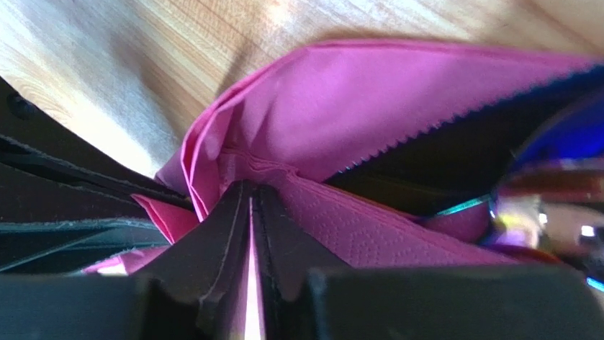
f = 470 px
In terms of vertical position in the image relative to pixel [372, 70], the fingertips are further down.
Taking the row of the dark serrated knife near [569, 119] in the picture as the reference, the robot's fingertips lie below it.
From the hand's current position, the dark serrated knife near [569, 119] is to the right.
